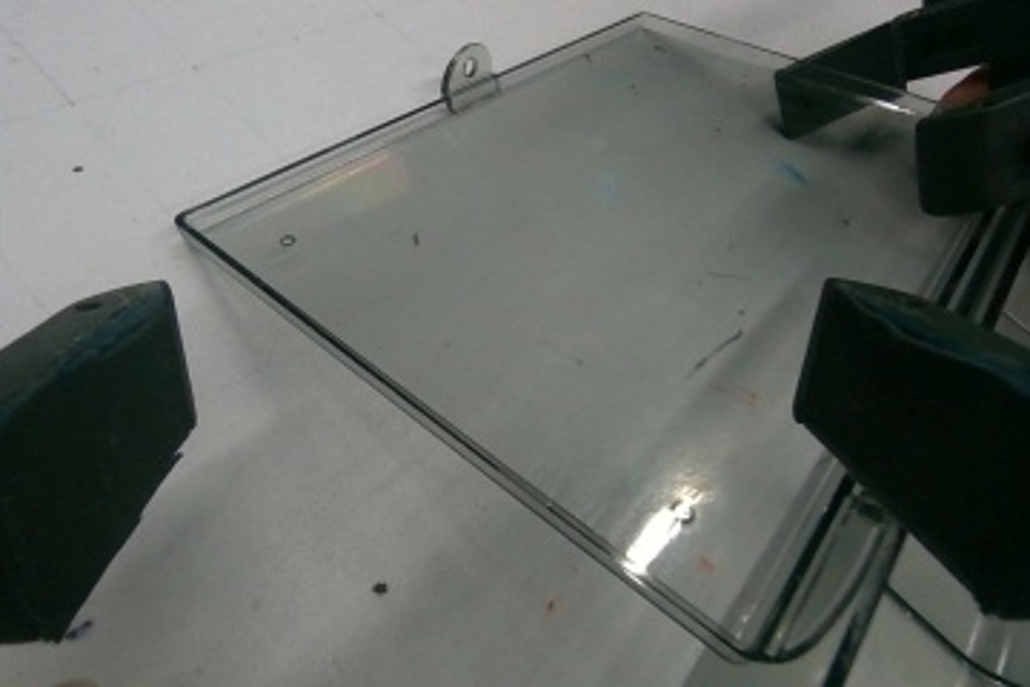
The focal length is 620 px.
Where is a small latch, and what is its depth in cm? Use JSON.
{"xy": [470, 81], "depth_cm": 18.1}
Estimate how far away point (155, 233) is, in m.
0.128
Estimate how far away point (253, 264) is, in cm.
13.0
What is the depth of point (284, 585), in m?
0.101
